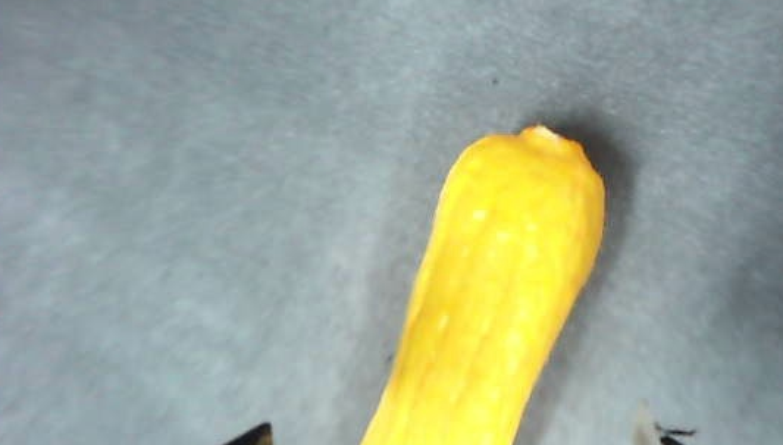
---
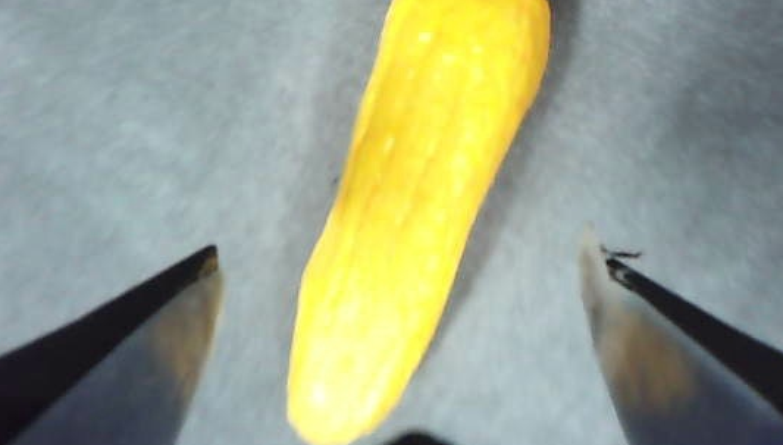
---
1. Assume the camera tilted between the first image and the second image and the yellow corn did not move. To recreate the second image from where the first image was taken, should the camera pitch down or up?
Down.
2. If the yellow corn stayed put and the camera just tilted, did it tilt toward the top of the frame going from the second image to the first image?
Yes.
